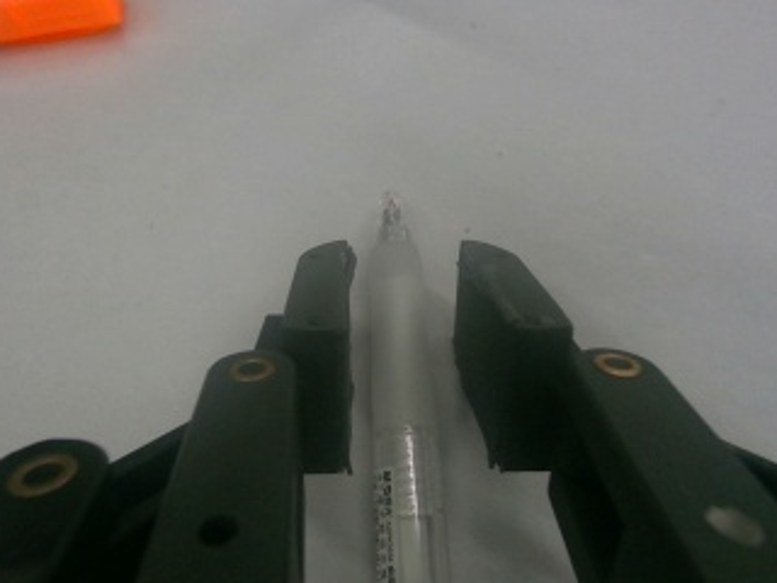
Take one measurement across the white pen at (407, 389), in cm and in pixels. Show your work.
Physical span ≈ 1.2 cm
Endpoints: (373, 391), (434, 389)
Span in pixels = √((434 - 373)² + (391 - 389)²) = 61 px
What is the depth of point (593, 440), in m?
0.062
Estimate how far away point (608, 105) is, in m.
0.141
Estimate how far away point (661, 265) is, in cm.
11.7
